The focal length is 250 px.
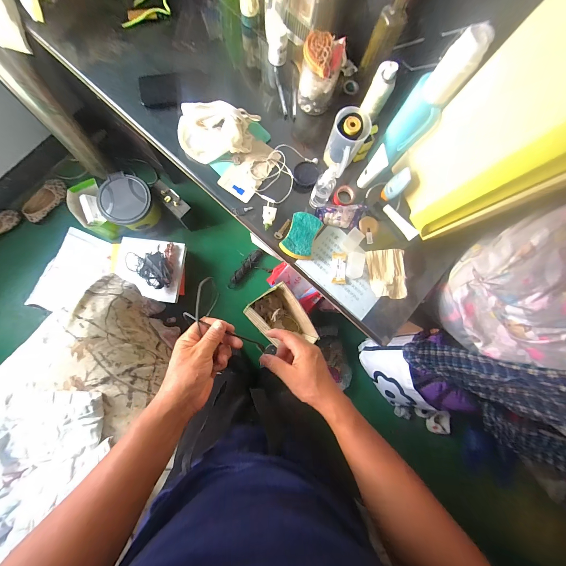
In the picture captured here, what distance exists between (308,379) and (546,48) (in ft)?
1.877

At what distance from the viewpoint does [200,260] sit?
1.420 meters

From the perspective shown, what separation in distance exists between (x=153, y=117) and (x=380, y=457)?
87.8 centimetres

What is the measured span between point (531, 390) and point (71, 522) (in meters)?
0.686

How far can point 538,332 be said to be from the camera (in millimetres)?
390

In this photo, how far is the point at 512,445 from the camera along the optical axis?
0.699 metres

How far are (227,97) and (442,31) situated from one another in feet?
2.358

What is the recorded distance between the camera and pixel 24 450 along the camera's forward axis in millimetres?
581

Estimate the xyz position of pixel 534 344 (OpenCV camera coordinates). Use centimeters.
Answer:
(39.4, 9.7, 39.4)

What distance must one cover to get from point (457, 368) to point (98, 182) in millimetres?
1541

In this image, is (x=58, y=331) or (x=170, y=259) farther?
(x=170, y=259)

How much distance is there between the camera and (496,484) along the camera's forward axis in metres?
1.354

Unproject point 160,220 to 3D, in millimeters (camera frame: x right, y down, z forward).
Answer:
(-633, -325, 1303)

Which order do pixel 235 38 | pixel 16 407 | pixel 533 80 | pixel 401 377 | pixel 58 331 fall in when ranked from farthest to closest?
pixel 401 377, pixel 235 38, pixel 58 331, pixel 16 407, pixel 533 80

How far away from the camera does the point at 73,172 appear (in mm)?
1341

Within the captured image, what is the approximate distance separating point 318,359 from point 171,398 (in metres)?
0.221

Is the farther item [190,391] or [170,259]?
[170,259]

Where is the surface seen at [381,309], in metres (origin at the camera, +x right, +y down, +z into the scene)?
(0.325, 0.087, 0.834)

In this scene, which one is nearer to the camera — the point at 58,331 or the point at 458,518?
the point at 58,331

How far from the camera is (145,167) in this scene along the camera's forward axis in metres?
1.452

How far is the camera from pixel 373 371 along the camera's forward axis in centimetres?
125.8

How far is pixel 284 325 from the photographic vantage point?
136.1cm

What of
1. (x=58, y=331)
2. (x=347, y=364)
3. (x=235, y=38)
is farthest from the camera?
(x=347, y=364)
